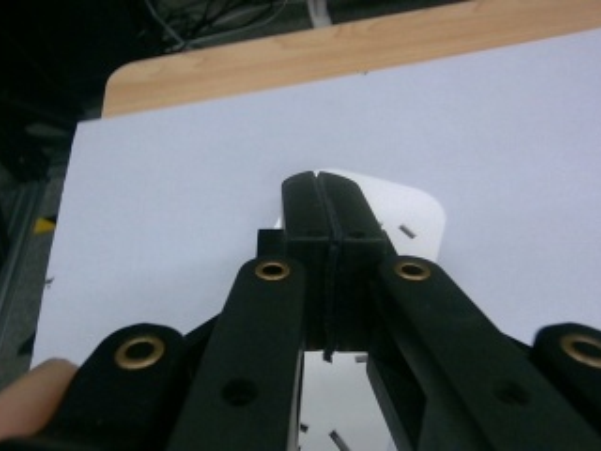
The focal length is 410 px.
- shallower of point x=14, y=327 and the strip @ x=404, y=213: the strip @ x=404, y=213
- distance between the strip @ x=404, y=213 and point x=23, y=220: 118.6 centimetres
- point x=40, y=141 range from camera: 116.4 centimetres
- 3D dist point x=513, y=209 to point x=14, y=327: 105.7 centimetres
- closer to camera (point x=513, y=209 vs point x=136, y=121): point x=513, y=209
- distance from point x=136, y=121 to point x=292, y=72: 12.7 centimetres
- range to point x=23, y=220: 106.4 centimetres
- 3D dist point x=524, y=81 to point x=40, y=141: 128.5 centimetres
